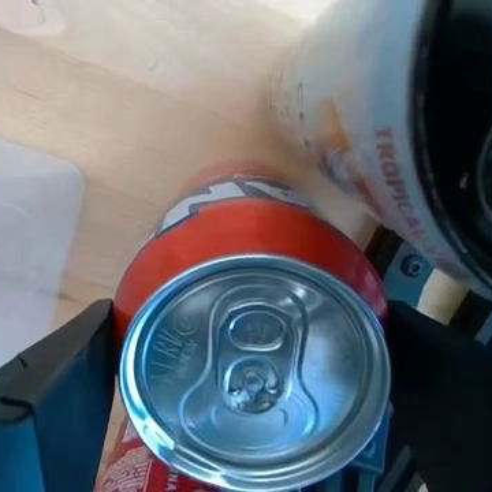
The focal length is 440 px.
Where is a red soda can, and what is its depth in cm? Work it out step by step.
Position in the image: (250, 309)
Edge pixels: (116, 326), (380, 326)
Size in pixels = 380 - 116 = 264 px
Physical size ~ 5.1 cm
Depth = focal length * physical size / size in pixels = 440 * 5.1 / 264 = 8.5 cm
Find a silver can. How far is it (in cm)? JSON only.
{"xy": [256, 380], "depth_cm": 8.8}
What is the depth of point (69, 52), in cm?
18.5
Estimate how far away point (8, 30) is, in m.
0.182
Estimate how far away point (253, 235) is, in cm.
8.5
